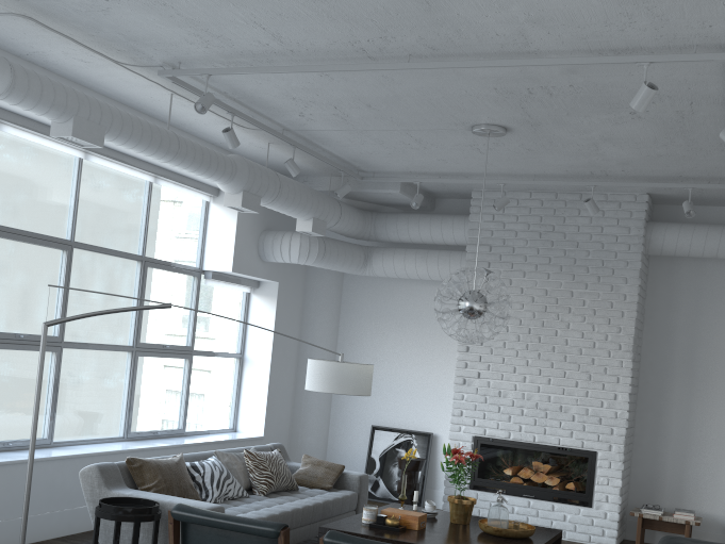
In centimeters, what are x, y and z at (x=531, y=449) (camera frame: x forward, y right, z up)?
(874, 158, -166)

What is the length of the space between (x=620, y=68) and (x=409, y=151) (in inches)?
111

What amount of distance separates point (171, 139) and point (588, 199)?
3603 millimetres

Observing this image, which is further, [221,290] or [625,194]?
[221,290]

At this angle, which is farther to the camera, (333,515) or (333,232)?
(333,232)

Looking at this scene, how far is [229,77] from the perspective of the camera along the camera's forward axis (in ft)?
20.2

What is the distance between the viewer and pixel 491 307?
21.4 feet

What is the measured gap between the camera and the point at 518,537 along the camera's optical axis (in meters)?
6.15

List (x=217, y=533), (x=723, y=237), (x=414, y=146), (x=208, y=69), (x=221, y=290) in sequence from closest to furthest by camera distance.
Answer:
(x=217, y=533) < (x=208, y=69) < (x=414, y=146) < (x=723, y=237) < (x=221, y=290)

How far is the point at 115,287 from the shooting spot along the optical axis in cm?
2629

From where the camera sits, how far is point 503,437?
29.0 feet

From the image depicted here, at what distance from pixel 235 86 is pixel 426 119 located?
1.36 m

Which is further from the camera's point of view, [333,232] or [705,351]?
[333,232]

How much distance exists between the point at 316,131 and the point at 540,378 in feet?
10.5

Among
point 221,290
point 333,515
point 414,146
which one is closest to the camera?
point 333,515

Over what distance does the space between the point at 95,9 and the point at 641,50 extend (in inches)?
113

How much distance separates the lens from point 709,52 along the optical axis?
485 cm

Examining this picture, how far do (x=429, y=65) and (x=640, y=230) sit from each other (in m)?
4.01

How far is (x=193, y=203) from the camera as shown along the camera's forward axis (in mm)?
41983

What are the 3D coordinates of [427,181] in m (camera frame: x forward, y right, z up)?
(8.68, 0.59, 0.82)

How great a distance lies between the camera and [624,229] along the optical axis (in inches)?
340

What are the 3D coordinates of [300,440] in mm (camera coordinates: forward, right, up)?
(10013, -660, -1798)

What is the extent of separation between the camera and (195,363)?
1648 inches
